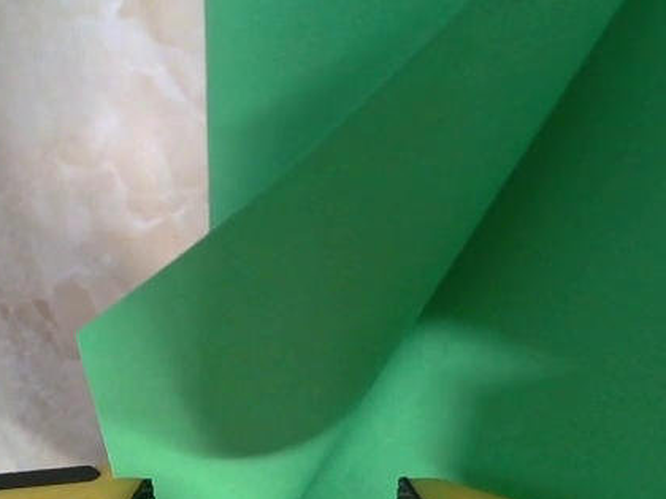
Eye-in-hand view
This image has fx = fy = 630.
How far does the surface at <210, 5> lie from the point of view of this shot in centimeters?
From the look of it, the surface at <210, 5> is 10.6 cm from the camera.
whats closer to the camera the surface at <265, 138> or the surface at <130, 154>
Weighing the surface at <265, 138> against the surface at <130, 154> for camera distance, the nearer is the surface at <265, 138>.
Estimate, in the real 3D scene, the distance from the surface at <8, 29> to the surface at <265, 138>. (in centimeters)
The actual distance between the surface at <8, 29> and the surface at <265, 138> is close to 9.8 cm.
